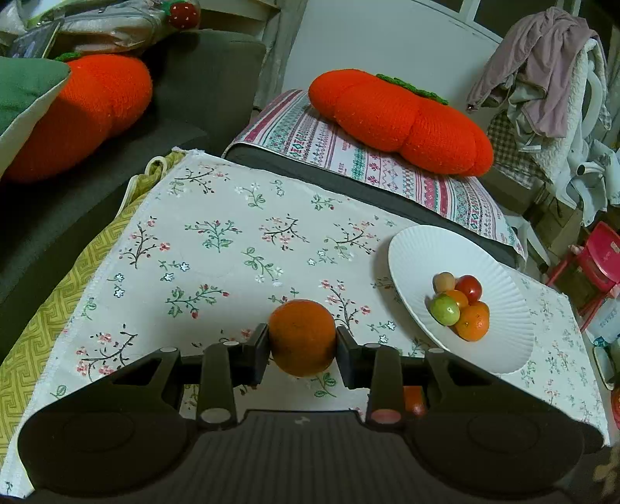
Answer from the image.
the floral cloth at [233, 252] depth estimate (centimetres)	28
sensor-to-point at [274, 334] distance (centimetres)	14
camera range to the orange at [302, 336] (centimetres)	13
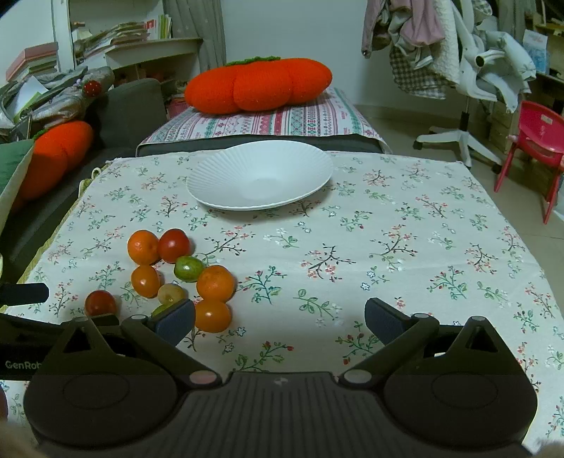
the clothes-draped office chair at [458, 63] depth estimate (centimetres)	71
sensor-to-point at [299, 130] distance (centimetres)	50
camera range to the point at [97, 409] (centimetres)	4
